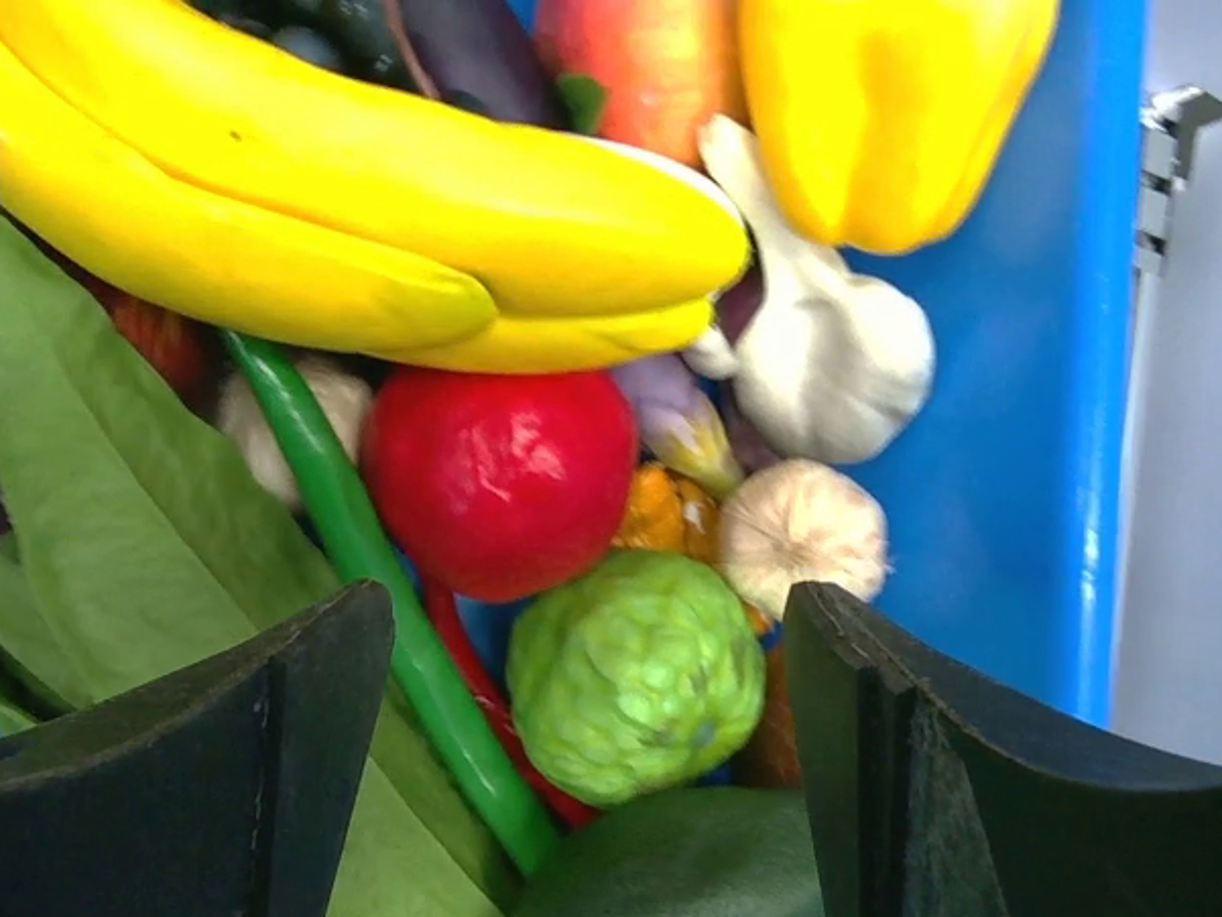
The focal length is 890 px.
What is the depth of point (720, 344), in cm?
25.8
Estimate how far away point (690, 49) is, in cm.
22.5
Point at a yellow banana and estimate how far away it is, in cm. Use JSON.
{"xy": [234, 261], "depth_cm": 14.6}
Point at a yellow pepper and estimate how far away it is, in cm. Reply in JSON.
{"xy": [887, 78], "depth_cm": 20.5}
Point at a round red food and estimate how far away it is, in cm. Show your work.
Position in the image: (497, 450)
Opposite edges: (366, 482), (628, 488)
Apparent span = √((628 − 366)² + (488 − 482)²) = 262 px
Physical span ≈ 6.6 cm
Depth = focal length × physical span / apparent span = 890 × 6.6 / 262 = 22.4 cm
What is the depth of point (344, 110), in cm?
14.1
